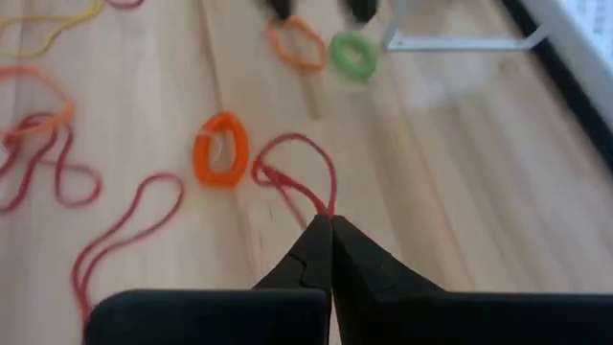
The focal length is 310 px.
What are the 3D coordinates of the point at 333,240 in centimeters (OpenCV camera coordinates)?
(0.8, 1.8, 8.5)

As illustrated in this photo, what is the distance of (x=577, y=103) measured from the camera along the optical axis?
0.352 m

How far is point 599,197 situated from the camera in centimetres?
30.7

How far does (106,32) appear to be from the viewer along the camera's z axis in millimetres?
253

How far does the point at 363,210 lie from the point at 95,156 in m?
0.196

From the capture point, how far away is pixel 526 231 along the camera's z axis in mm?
270

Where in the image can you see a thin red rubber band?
(294,177)

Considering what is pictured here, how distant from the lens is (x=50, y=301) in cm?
17.4

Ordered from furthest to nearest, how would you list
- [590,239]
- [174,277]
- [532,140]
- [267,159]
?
1. [532,140]
2. [590,239]
3. [267,159]
4. [174,277]

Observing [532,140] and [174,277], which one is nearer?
[174,277]

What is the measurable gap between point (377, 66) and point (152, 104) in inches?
8.27

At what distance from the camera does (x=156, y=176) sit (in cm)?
21.5

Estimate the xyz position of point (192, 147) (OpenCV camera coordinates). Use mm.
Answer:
(-83, -20, 230)

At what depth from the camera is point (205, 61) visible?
264mm

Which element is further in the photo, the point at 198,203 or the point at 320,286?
the point at 198,203

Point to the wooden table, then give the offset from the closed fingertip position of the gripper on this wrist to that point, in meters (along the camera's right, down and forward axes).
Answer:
(460,192), offset (0.126, -0.003, 0.161)

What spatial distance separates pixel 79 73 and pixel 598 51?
327mm

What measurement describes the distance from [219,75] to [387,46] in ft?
0.571

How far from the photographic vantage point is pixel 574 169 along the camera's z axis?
316 millimetres
